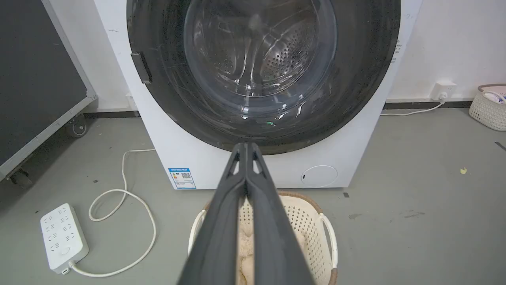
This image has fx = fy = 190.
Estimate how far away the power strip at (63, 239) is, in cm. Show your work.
Physical size ≈ 11.4 cm
Opposite edges: (45, 246), (82, 232)
Size in the image = √((82 − 45)² + (246 − 232)²) = 40 px
Depth = focal length × physical size / size in the image = 190 × 11.4 / 40 = 54.1 cm
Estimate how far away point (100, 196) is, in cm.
71.0
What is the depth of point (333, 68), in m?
0.40
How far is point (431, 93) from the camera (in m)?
0.99
